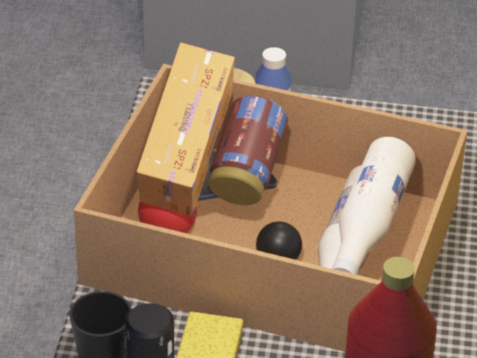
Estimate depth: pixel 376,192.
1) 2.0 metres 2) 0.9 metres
1
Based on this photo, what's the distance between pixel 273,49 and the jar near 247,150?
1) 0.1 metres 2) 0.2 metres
2
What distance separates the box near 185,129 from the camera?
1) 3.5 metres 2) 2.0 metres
2
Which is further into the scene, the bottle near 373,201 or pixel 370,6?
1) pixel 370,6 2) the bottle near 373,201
1
